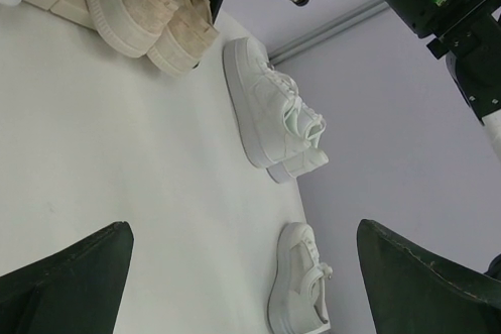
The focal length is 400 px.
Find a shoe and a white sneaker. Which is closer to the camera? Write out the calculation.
Shoe: at (267, 103), depth: about 72.7 cm
White sneaker: at (296, 303), depth: about 61.2 cm
Comparison: 61.2 < 72.7
Closer to the camera: white sneaker
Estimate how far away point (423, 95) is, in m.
0.860
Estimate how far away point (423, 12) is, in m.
0.310
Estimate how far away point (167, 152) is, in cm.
54.7
